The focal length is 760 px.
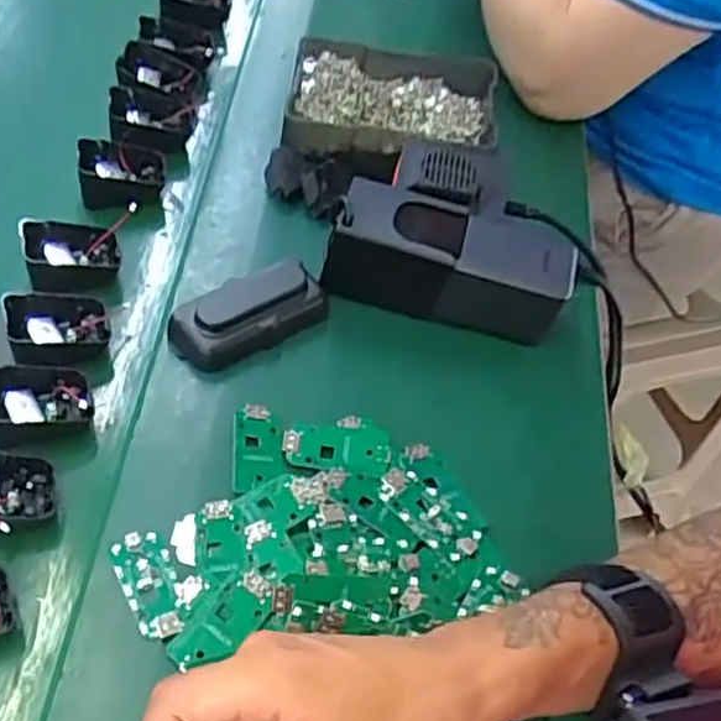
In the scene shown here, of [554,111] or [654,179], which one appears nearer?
[554,111]

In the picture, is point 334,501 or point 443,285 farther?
point 443,285

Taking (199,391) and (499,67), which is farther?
(499,67)

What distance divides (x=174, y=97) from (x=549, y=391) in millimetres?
388

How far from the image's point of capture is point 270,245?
592 mm

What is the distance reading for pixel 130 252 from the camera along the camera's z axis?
57.7 cm

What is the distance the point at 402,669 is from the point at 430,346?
1.038 ft

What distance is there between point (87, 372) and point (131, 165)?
7.81 inches

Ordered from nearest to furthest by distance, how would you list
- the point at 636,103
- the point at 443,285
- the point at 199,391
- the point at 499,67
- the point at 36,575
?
the point at 36,575 → the point at 199,391 → the point at 443,285 → the point at 499,67 → the point at 636,103

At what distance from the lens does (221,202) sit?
23.79 inches

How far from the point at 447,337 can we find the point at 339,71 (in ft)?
0.876

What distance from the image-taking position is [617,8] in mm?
698

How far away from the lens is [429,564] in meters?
0.434

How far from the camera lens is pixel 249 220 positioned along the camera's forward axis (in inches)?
23.40

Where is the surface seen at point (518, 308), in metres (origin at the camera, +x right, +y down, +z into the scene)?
(0.097, -0.029, 0.553)

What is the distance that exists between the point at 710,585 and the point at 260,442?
0.790ft

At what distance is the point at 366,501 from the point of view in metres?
0.451

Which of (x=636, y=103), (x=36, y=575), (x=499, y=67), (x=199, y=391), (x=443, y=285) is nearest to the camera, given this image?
(x=36, y=575)

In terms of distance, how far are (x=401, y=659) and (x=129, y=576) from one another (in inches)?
7.23

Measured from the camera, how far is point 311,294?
538mm

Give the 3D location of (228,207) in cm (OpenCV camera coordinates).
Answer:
(-10.8, -11.6, 60.4)

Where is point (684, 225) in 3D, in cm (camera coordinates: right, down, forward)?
(29.6, -11.9, 85.4)

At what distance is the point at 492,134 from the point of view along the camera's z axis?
2.195ft
